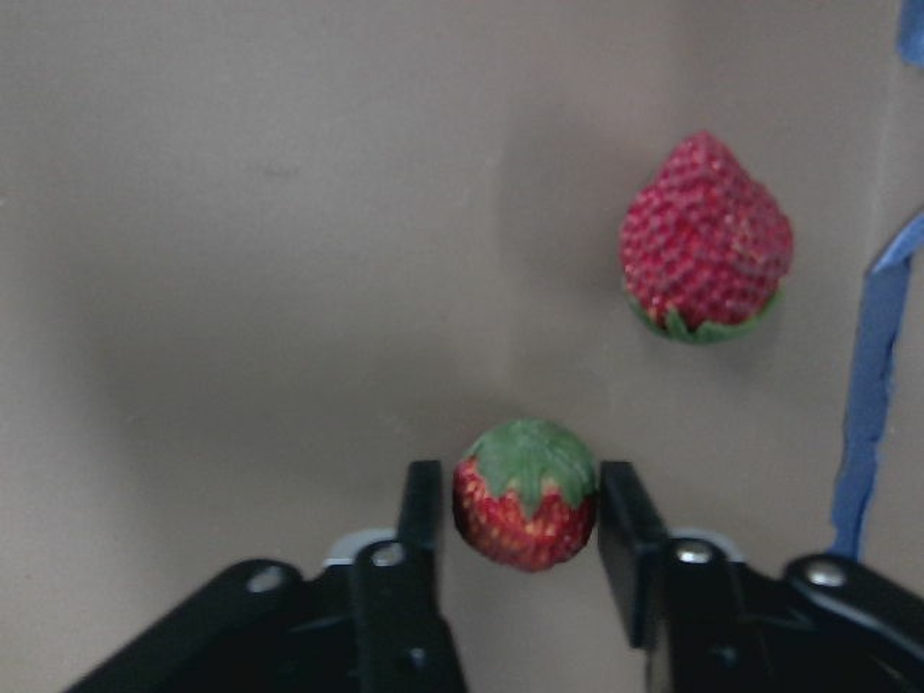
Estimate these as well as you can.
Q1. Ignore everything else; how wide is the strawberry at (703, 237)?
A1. 3.0 cm

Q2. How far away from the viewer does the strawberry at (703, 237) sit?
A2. 11.5 cm

